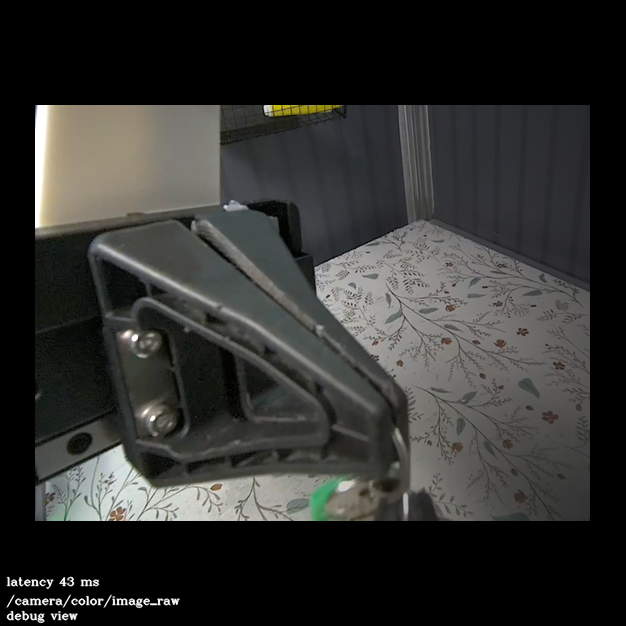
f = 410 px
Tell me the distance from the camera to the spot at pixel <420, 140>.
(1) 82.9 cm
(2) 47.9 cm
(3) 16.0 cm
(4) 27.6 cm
1
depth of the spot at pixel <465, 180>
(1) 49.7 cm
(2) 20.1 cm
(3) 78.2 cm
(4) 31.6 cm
3
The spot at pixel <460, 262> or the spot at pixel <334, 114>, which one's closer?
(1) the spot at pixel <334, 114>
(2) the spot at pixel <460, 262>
1
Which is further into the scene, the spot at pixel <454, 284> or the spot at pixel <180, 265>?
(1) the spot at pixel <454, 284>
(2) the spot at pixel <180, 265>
1
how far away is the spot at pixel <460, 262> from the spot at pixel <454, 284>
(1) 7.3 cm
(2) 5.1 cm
1
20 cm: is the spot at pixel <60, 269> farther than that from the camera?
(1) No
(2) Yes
1
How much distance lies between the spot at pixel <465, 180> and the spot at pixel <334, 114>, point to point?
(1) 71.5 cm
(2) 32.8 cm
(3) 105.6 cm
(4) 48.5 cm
2
